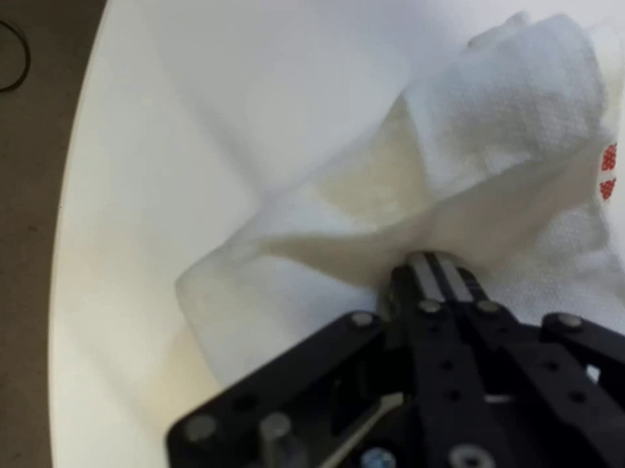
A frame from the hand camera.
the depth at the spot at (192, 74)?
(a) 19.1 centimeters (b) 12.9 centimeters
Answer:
a
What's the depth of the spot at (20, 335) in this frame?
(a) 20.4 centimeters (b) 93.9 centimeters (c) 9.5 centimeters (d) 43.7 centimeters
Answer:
b
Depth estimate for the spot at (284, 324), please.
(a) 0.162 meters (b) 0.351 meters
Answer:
a
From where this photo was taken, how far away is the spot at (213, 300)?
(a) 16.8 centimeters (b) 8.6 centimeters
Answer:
a
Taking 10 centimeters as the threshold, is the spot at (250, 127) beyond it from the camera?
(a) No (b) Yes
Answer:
b
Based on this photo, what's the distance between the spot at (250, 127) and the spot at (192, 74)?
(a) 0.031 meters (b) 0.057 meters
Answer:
a
